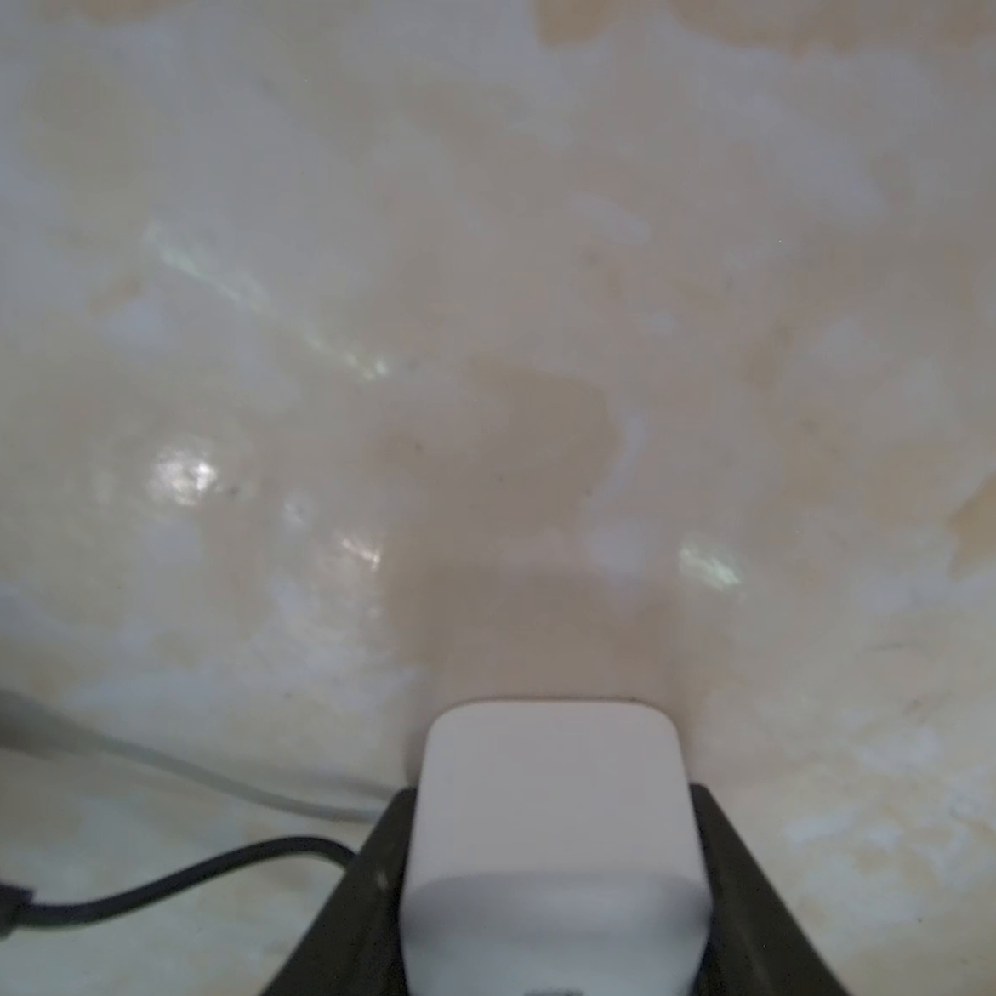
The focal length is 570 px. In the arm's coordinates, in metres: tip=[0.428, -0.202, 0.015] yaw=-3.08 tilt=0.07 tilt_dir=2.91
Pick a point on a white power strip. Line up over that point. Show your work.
White power strip: at (545, 874)
Spot straight below the gripper: (556, 821)
Error right in the picture ≈ -0.002 m
Error up in the picture ≈ 0.020 m, after correcting for the viewing angle (in raw pixels, the point is below the landing spot)
Picture right, in the arm's axes = (cos(yaw), sin(yaw)) = (cos(-3.08), sin(-3.08)) = (-0.998, -0.062)
Picture up, in the arm's axes = (-sin(yaw), cos(yaw)) = (0.062, -0.998)
Move = error right × picture right + error up × picture up = -0.002 × (-0.998, -0.062) + 0.020 × (0.062, -0.998) = (0.003, -0.020) m
Goal = tip + move = (0.428, -0.202) + (0.003, -0.020) = (0.431, -0.222) m
Distance to move = √(0.003² + (-0.020)²) = 0.02022 m
Lined up before the move (within 0.02 m)? 0.02022 ≥ 0.02, so no
